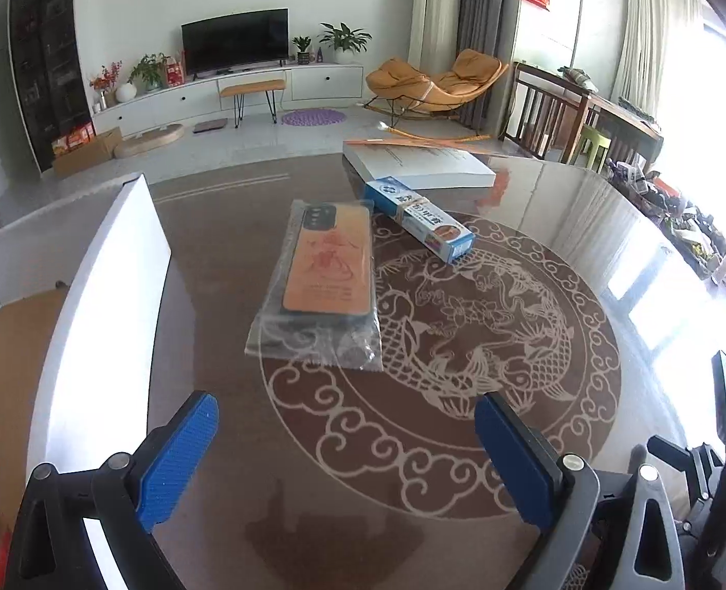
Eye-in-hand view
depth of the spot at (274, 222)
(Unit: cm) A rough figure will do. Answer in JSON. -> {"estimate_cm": 34}
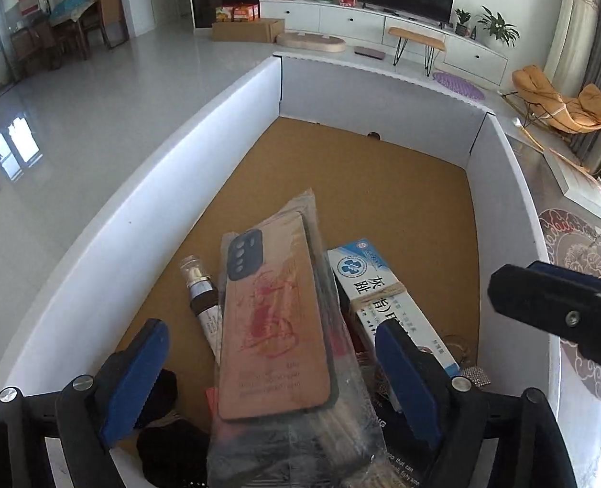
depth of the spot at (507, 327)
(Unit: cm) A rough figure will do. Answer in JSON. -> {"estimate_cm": 17}
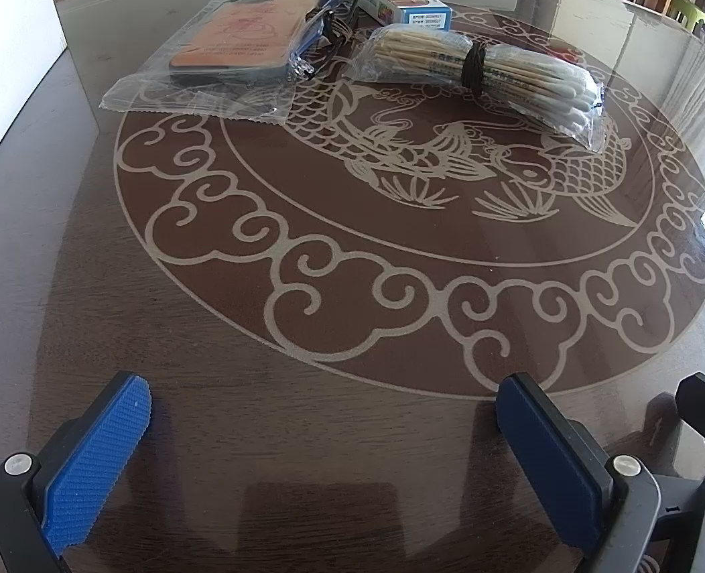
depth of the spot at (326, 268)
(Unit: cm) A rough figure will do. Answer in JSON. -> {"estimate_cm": 14}
